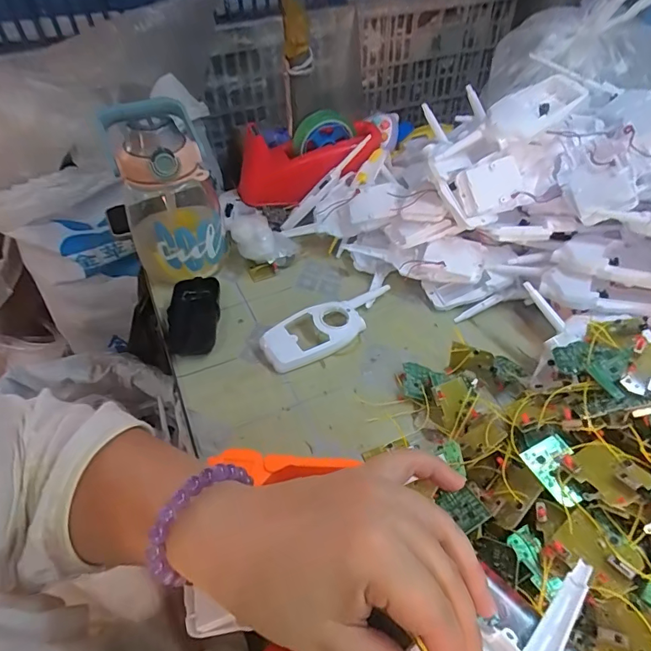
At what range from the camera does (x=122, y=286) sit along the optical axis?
2.525 ft

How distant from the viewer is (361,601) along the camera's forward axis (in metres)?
0.165

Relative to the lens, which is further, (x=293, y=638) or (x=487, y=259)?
(x=487, y=259)

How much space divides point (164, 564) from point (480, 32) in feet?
4.923

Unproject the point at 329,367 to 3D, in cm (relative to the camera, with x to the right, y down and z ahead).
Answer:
(0.4, 4.3, 45.2)

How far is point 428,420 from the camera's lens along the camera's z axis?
398mm

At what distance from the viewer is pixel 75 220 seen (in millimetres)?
713

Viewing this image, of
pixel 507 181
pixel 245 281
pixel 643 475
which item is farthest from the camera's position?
pixel 245 281

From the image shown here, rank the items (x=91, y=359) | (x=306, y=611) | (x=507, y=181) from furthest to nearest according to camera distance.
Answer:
(x=91, y=359) > (x=507, y=181) > (x=306, y=611)

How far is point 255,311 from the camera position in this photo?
1.715ft

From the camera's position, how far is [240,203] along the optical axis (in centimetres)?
63.7

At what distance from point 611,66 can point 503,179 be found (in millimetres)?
351

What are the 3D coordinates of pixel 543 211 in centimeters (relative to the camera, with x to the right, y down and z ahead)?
(24.6, -12.9, 49.8)

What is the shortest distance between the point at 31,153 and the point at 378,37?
872mm

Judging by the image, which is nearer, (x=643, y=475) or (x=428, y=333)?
(x=643, y=475)

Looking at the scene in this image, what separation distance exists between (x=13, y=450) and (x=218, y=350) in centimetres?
22.2

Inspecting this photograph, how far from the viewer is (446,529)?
0.651 ft

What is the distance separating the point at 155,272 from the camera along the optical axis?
0.571 meters

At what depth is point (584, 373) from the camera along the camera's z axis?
1.099 feet

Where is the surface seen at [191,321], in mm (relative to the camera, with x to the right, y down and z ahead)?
(-150, -4, 495)

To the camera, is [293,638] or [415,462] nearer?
[293,638]

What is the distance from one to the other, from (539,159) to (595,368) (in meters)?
0.265

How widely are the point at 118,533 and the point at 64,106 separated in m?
0.606
